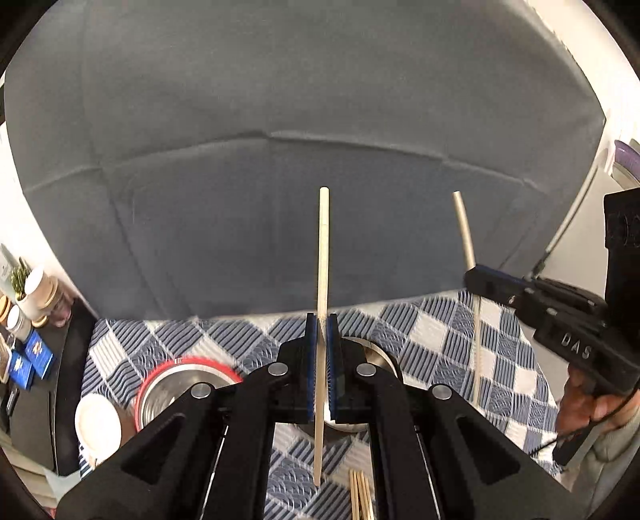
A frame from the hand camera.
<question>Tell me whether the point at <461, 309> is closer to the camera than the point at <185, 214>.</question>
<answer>No.</answer>
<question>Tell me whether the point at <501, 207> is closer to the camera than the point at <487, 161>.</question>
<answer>No.</answer>
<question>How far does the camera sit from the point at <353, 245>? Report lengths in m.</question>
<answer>Approx. 0.34 m.</answer>
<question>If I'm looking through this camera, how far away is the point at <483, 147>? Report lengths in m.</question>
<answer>Approx. 0.26 m.</answer>
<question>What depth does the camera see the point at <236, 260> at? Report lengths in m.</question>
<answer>Approx. 0.32 m.</answer>
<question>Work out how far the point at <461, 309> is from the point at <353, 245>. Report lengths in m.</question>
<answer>Approx. 0.35 m.</answer>
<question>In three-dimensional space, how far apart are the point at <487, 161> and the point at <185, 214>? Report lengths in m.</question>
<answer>Approx. 0.41 m.</answer>
